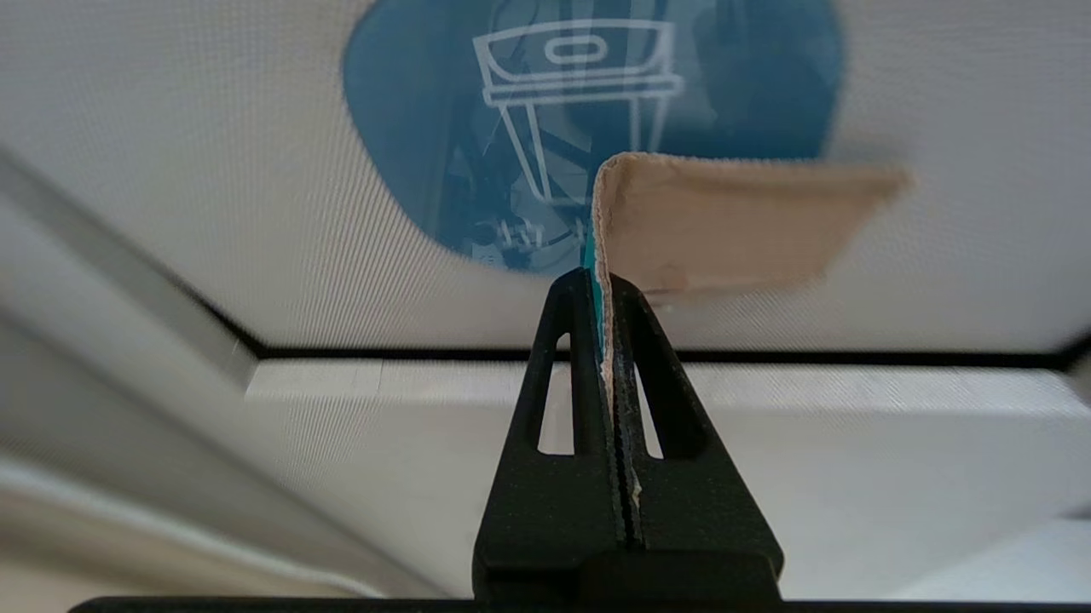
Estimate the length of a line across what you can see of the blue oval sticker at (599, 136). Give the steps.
Actual span ~ 9.5 cm
Edges: (361, 136), (826, 136)
Apparent span = 826 - 361 = 465 px
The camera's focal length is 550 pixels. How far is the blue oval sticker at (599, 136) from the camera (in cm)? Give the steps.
Depth = focal length * actual span / apparent span = 550 * 9.5 / 465 = 11.2 cm
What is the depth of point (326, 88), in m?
0.105
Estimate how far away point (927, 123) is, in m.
0.109
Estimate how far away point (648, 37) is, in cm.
9.4
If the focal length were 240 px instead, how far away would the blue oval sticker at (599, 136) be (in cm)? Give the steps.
Depth = focal length * actual span / apparent span = 240 * 9.5 / 465 = 4.9 cm
